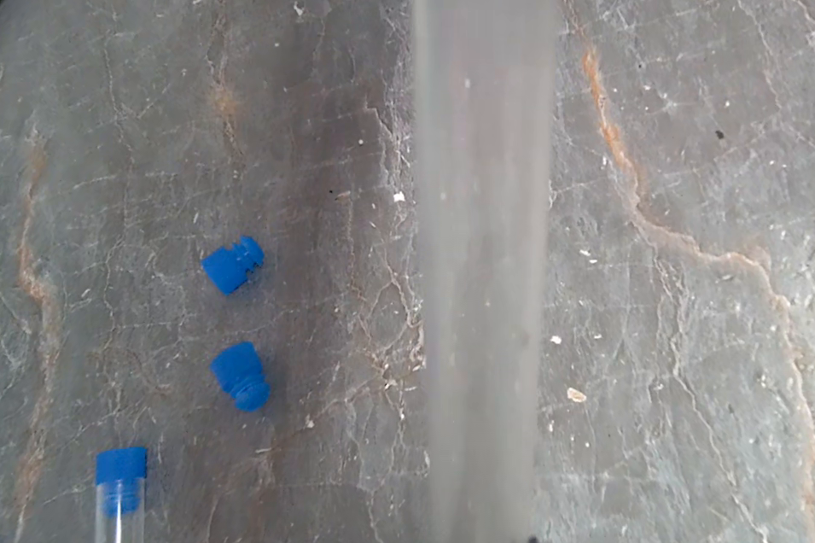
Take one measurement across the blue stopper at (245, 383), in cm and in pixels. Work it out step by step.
Actual size ≈ 2.4 cm
Endpoints: (228, 348), (258, 408)
Size in pixels = √((258 - 228)² + (408 - 348)²) = 67 px
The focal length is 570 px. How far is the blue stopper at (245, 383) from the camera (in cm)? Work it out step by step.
Distance = focal length · actual size / size in pixels = 570 · 2.4 / 67 = 20.4 cm
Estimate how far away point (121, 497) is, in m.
0.208
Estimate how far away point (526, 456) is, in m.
0.192
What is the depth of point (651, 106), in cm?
22.6
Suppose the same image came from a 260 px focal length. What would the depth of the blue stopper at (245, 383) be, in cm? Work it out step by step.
Distance = focal length · actual size / size in pixels = 260 · 2.4 / 67 = 9.3 cm
